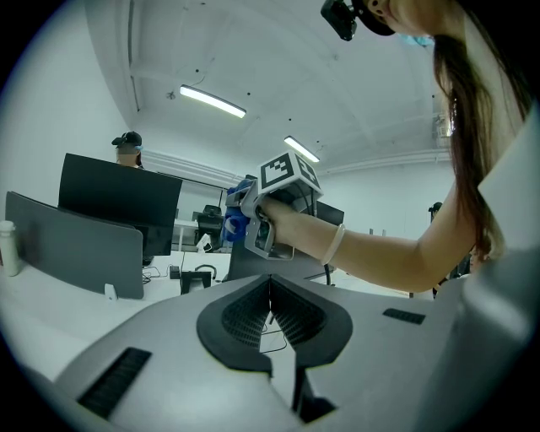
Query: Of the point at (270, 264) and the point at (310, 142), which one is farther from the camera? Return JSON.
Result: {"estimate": "point at (310, 142)"}
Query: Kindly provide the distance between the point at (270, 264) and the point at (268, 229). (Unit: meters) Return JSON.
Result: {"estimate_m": 0.25}
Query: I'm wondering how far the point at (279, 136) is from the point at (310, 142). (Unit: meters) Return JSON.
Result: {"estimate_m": 0.87}
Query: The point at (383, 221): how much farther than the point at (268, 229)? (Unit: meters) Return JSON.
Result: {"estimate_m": 2.21}
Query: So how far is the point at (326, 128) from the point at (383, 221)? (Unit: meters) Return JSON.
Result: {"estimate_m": 2.59}
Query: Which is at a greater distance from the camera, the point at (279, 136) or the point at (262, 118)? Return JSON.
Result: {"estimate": "point at (279, 136)"}
